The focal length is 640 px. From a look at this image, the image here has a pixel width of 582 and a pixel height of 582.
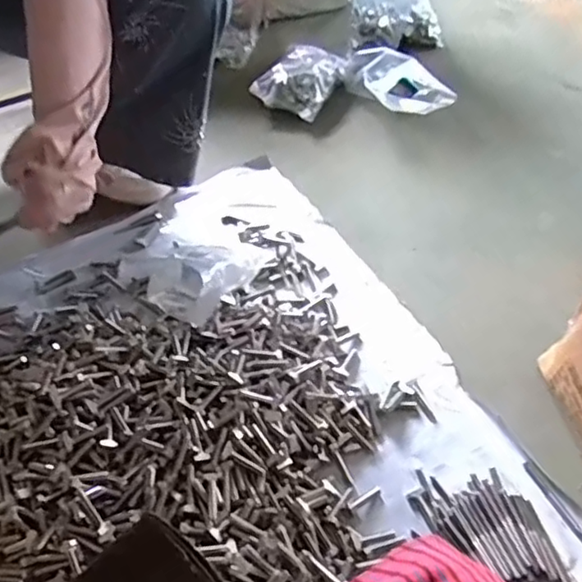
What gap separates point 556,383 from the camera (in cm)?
83.2

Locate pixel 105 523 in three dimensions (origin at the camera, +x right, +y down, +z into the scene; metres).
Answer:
(-0.203, 0.254, 0.678)

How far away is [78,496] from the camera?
26.93 inches

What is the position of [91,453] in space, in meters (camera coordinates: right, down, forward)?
(-0.234, 0.191, 0.729)

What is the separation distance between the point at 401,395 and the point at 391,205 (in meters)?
0.388

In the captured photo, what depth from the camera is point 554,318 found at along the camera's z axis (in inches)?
34.95

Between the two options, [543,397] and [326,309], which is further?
[326,309]

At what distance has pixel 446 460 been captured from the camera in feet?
2.655

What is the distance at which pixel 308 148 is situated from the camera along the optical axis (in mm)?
1222

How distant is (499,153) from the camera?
111.0 centimetres

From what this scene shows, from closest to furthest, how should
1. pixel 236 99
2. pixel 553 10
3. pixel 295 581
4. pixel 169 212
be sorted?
pixel 295 581
pixel 169 212
pixel 236 99
pixel 553 10

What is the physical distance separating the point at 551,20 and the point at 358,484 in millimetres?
1108

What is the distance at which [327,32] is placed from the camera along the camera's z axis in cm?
155.0

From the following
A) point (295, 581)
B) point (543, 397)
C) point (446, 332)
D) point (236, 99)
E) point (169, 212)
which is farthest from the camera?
point (236, 99)

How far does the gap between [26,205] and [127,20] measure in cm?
26.0

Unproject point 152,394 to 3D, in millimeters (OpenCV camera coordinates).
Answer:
(-176, 131, 795)

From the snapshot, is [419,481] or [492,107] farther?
[492,107]

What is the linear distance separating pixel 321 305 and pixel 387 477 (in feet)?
0.902

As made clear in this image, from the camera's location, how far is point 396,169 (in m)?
1.195

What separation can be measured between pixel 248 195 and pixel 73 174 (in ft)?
1.319

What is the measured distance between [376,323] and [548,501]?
316 mm

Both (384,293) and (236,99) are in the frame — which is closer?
(384,293)

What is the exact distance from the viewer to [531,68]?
138.5 centimetres
